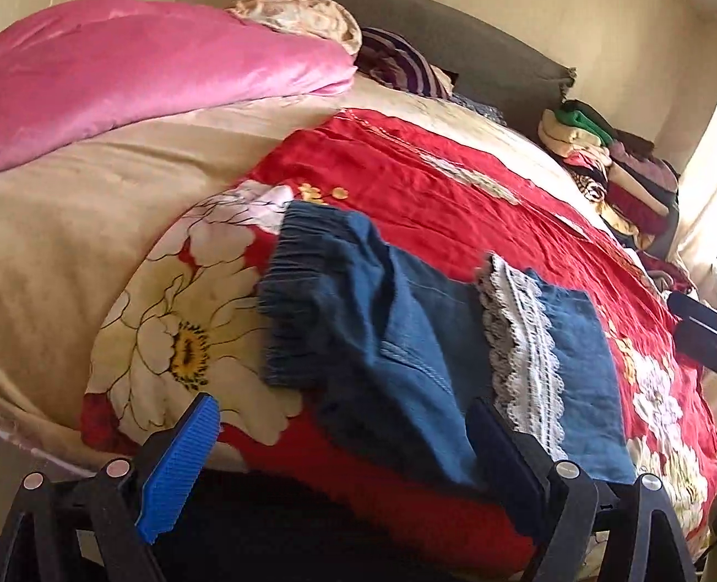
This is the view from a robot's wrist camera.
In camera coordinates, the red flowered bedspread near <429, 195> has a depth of 40.2 centimetres.
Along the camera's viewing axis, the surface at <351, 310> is 16.0 centimetres out.
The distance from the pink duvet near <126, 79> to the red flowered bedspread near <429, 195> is 45.8 centimetres.
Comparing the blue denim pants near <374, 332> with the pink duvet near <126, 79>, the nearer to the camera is the blue denim pants.
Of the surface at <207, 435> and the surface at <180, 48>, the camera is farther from the surface at <180, 48>.
